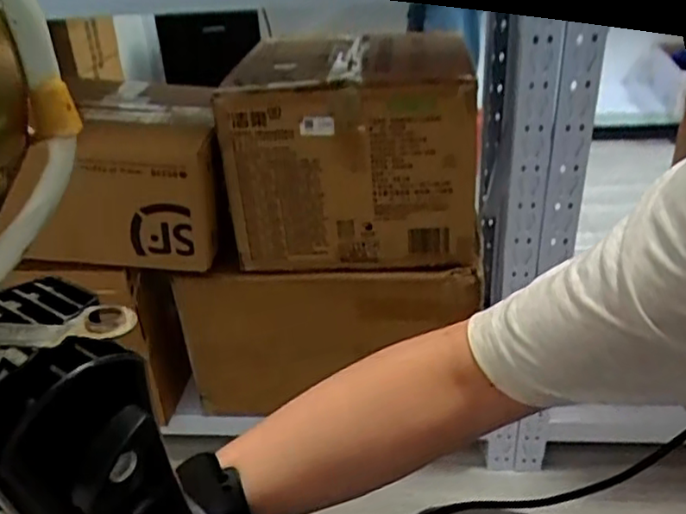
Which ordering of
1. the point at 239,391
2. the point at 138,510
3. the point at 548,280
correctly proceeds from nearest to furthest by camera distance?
the point at 138,510 → the point at 548,280 → the point at 239,391

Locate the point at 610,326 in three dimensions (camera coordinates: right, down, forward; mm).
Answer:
(145, 38, 351)

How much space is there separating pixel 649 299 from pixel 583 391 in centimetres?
7.1

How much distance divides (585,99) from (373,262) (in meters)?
0.393

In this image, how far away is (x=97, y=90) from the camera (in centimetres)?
104.7

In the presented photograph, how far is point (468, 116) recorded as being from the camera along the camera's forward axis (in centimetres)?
95.7

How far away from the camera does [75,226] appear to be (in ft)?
3.057

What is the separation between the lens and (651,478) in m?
1.182

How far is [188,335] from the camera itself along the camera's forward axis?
3.555 feet

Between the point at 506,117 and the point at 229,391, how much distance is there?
792 millimetres

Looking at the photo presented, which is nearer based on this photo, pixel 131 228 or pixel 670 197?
pixel 670 197

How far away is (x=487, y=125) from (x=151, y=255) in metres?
0.733

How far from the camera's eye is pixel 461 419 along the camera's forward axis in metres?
0.412

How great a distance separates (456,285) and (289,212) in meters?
0.292

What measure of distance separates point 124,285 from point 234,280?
0.180 meters

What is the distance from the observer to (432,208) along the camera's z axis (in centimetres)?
99.4

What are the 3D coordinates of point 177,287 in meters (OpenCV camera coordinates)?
(-0.254, 0.047, 0.991)

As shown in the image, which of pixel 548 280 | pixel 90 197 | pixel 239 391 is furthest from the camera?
pixel 239 391

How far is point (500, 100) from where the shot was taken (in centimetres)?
133.9

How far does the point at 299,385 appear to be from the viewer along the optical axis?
3.912 ft

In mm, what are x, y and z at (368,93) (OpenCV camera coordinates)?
(37, -234, 927)

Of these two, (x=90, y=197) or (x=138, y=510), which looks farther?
(x=90, y=197)

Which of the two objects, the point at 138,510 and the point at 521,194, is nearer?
the point at 138,510
